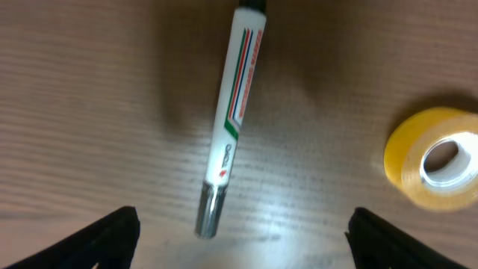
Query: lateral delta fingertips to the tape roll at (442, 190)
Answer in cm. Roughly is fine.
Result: right by 11 centimetres
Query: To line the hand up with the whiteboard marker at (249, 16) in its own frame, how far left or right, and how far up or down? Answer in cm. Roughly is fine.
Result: right by 1 centimetre; up by 7 centimetres
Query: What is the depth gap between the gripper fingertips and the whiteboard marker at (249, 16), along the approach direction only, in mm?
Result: 55 millimetres
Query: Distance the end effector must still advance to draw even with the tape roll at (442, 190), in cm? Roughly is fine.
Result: 4 centimetres
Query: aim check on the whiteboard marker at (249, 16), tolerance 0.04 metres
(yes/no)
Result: no
